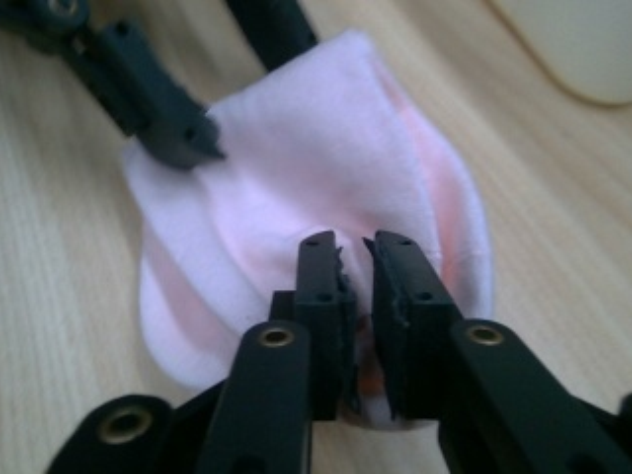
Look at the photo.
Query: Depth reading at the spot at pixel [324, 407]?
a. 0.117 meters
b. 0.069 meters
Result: b.
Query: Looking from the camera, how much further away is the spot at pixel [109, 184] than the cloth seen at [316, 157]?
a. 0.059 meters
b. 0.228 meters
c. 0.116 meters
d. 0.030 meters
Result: d.
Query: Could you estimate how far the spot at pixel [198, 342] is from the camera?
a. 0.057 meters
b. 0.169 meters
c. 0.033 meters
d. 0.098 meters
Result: d.
